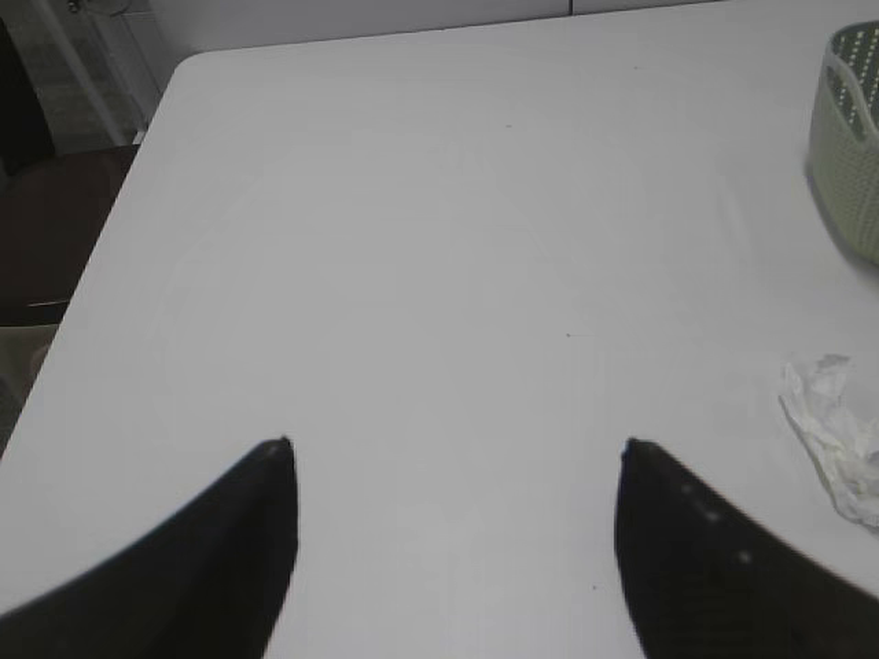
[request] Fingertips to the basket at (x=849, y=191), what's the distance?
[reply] roughly 33.1 centimeters
